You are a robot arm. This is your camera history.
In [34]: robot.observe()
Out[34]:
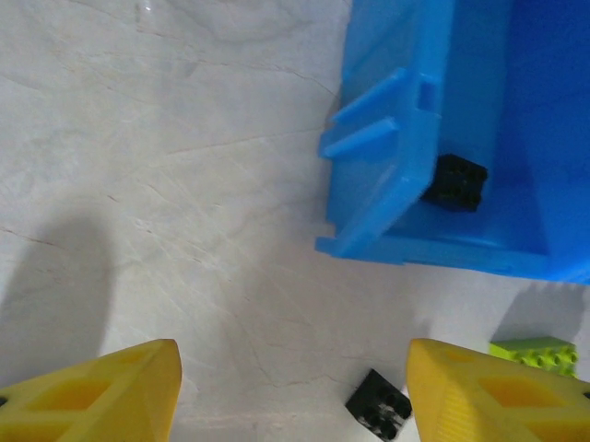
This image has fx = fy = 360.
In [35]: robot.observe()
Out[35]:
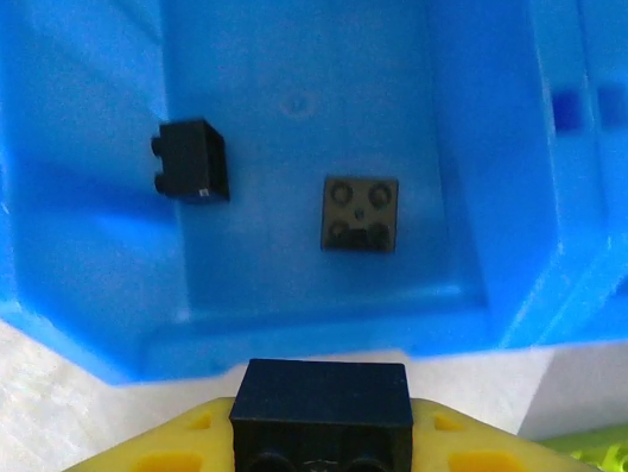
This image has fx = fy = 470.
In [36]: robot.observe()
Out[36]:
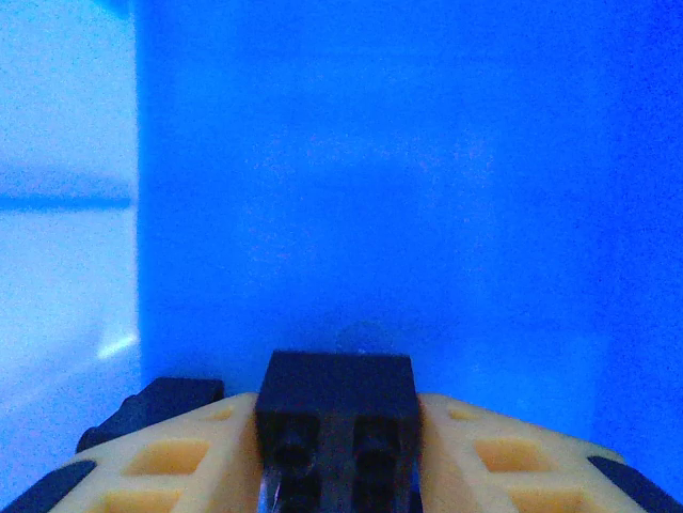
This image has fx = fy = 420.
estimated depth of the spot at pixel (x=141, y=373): 11.6 centimetres
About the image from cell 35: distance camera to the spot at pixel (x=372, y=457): 6.8 centimetres
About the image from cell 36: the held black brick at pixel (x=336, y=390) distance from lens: 7.9 centimetres
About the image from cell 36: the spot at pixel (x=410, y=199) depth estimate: 10.8 centimetres
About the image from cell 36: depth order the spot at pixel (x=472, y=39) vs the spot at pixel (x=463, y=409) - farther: the spot at pixel (x=472, y=39)
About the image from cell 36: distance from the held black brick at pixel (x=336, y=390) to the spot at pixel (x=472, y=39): 8.9 centimetres
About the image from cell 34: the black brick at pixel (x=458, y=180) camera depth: 23.8 centimetres
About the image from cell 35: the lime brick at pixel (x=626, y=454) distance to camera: 18.8 centimetres
